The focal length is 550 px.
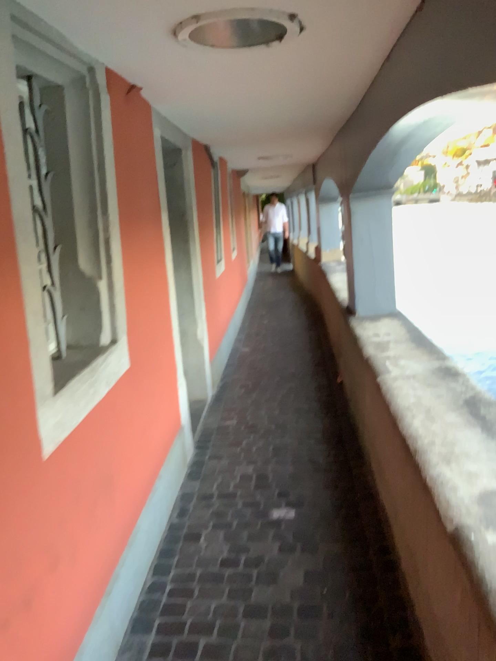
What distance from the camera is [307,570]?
2176 mm

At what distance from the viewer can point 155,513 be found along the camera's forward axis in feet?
7.79

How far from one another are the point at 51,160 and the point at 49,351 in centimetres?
74

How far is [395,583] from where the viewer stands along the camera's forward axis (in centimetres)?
206

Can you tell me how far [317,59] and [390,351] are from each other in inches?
59.4

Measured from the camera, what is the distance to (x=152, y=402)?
8.36 ft

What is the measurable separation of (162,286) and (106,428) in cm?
92

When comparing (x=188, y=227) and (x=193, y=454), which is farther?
(x=188, y=227)

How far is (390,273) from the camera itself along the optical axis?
397 cm

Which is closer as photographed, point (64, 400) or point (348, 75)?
point (64, 400)

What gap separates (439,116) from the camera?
194cm

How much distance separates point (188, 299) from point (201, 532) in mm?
1894

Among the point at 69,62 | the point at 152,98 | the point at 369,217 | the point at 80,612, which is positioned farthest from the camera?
the point at 369,217

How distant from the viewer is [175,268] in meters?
3.87

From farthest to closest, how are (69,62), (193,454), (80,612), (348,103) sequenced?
(193,454) → (348,103) → (69,62) → (80,612)

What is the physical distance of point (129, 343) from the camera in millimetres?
2322

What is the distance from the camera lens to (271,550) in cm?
233

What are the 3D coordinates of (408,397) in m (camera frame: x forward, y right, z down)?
(2.28, 0.67, 0.31)

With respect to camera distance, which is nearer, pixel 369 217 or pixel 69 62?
pixel 69 62

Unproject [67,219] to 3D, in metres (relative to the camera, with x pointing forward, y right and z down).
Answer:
(1.95, -0.63, -0.37)

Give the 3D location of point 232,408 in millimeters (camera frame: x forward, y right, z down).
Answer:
(4133, -107, 634)

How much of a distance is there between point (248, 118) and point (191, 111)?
440 millimetres

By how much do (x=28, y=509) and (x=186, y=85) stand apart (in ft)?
5.91
